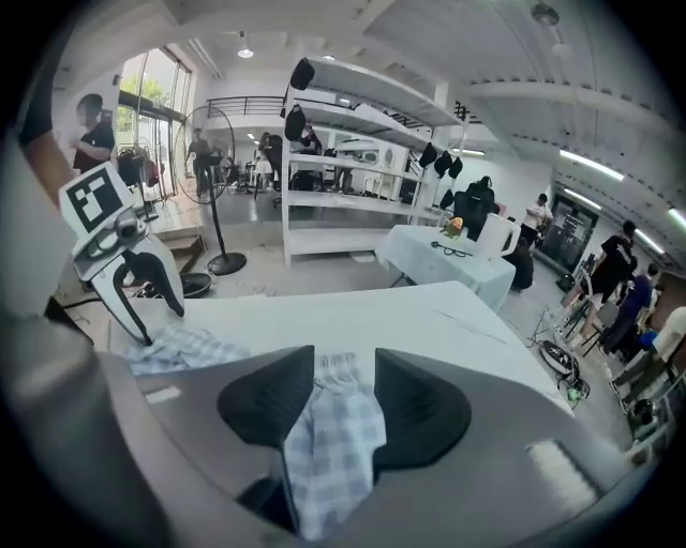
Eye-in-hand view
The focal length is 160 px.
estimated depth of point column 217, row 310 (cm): 17.6
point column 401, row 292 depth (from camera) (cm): 28.5
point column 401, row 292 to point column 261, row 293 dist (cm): 124.4
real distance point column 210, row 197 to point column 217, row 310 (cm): 152.7
